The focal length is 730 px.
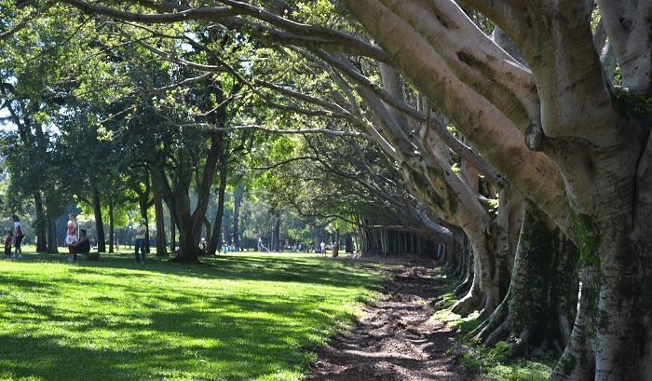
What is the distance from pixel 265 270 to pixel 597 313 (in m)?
24.1

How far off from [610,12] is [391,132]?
8.13m

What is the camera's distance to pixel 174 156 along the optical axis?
122ft

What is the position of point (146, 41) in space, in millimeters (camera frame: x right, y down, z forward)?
(-3810, -3167, 15453)

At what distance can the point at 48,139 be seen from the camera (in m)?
39.5

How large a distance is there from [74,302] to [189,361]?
474 centimetres

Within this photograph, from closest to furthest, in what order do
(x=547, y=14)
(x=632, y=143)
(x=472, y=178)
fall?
1. (x=547, y=14)
2. (x=632, y=143)
3. (x=472, y=178)

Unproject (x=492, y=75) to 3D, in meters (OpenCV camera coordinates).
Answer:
(1.33, -0.91, 5.80)

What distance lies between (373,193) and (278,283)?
1043 centimetres

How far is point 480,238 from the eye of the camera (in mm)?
14734

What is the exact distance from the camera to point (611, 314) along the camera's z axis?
571 centimetres

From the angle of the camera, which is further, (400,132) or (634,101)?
(400,132)

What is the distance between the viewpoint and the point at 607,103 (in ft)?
17.4

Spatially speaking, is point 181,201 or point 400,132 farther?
point 181,201

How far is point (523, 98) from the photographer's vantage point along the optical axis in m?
5.71

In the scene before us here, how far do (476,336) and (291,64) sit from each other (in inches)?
222

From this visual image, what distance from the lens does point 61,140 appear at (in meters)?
38.2

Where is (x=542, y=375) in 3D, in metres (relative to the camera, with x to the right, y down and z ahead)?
(2.39, 2.04, 8.02)

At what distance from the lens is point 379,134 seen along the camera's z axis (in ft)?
55.6

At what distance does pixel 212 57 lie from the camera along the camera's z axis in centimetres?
1331

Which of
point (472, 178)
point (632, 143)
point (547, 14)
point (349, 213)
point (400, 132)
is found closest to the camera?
point (547, 14)

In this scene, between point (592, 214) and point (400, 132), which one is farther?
point (400, 132)

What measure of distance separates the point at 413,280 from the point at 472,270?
408 inches
